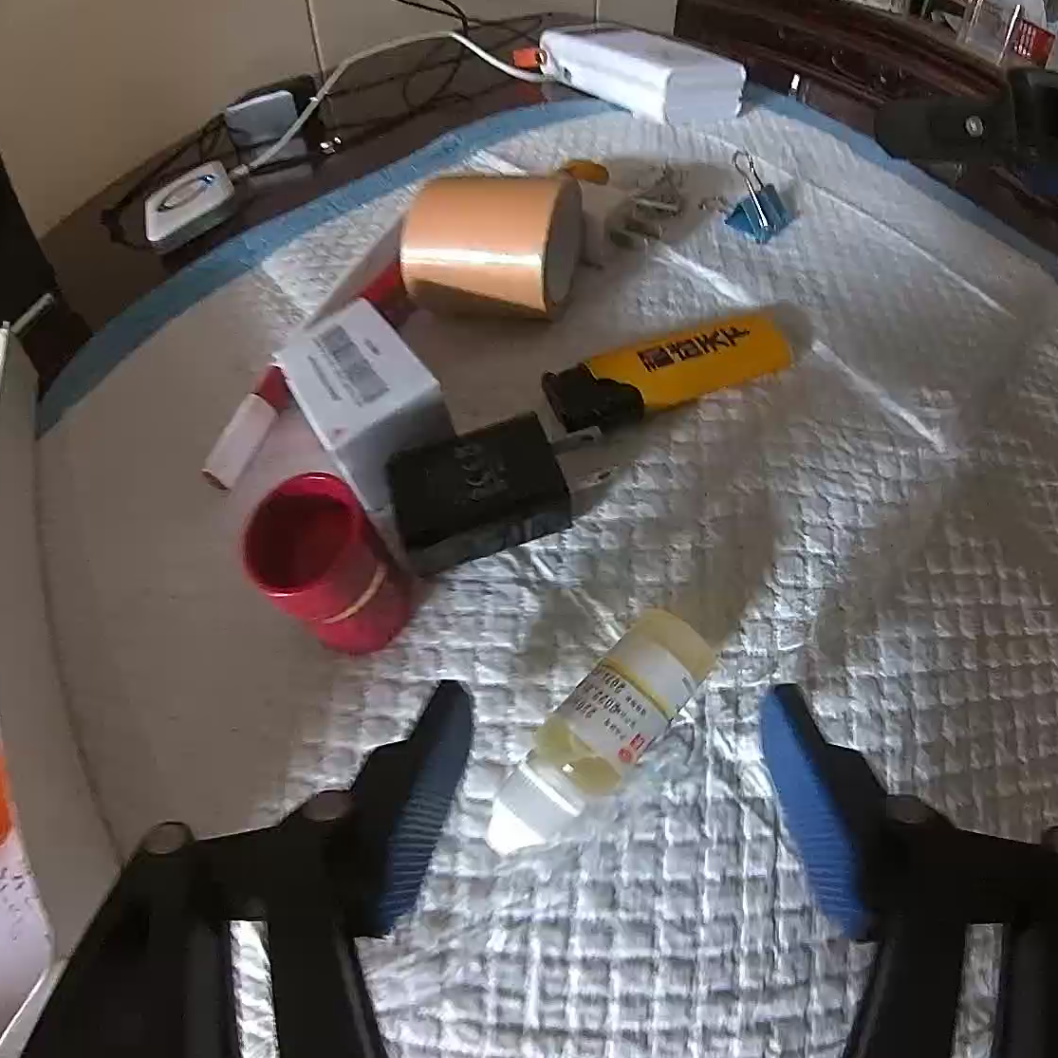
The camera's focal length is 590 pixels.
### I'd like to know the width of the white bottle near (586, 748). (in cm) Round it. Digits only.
2

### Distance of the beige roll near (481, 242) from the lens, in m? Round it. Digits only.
0.15

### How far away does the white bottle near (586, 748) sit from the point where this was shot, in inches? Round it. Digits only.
4

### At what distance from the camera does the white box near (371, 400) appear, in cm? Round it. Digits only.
13

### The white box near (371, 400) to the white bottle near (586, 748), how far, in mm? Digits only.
95

